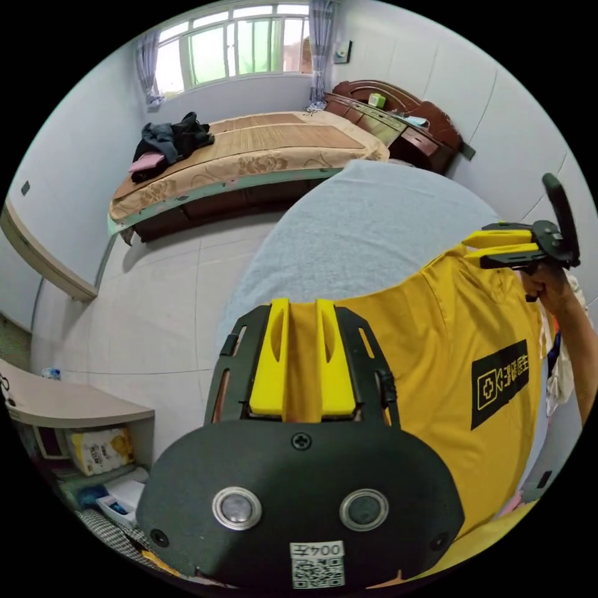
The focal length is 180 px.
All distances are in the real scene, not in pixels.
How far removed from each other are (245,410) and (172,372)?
1146mm

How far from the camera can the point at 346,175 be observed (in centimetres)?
30.9

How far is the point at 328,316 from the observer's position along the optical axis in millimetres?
105

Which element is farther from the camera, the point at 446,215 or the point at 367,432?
the point at 446,215

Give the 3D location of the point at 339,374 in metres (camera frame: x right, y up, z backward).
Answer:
(0.016, -0.031, -0.074)

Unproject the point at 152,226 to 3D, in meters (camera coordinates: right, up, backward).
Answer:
(-1.278, 0.657, -1.075)

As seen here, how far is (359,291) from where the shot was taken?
207mm

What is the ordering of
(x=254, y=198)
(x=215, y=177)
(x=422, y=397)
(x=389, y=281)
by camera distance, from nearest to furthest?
(x=422, y=397) → (x=389, y=281) → (x=215, y=177) → (x=254, y=198)

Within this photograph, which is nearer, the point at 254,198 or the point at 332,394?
the point at 332,394

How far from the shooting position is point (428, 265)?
22.1 centimetres

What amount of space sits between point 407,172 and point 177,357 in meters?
1.364

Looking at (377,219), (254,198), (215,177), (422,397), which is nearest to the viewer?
(422,397)

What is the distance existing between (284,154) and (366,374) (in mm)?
1261

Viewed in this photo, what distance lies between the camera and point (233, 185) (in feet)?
3.172

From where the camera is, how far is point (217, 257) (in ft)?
3.764

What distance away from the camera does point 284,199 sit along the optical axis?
4.227ft

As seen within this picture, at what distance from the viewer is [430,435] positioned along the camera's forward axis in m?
0.140

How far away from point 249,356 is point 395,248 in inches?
10.10

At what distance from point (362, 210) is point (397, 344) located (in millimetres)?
223

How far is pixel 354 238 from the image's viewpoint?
23.9 centimetres

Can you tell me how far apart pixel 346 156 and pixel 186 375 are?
5.596 feet

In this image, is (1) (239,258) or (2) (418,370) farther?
(1) (239,258)

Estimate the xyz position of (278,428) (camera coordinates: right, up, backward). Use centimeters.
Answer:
(-0.8, -4.0, -4.8)
